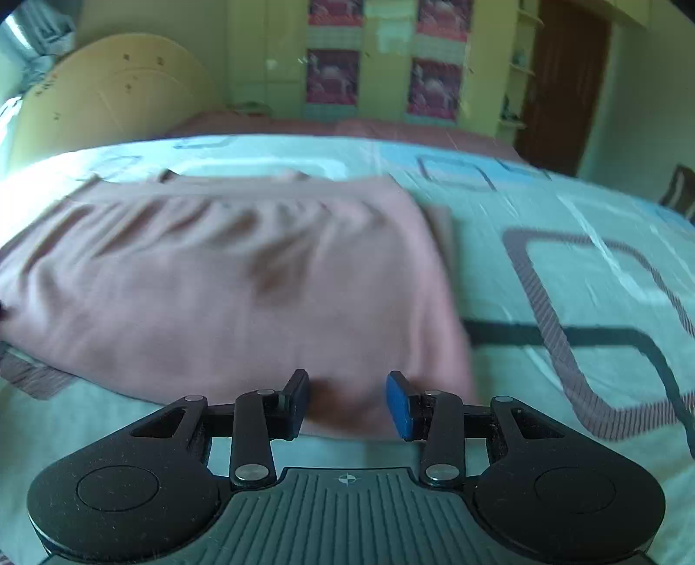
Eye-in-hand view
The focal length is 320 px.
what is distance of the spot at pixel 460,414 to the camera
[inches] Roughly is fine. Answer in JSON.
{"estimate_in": 3}
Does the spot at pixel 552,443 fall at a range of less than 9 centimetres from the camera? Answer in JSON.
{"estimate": true}
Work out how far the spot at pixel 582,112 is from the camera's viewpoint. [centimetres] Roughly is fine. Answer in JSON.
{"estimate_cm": 196}
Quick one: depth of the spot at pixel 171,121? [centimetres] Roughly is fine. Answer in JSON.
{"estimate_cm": 129}
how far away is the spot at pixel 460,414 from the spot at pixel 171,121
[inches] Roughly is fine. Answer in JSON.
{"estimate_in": 71}
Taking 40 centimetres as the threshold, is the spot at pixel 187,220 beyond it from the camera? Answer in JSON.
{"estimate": false}
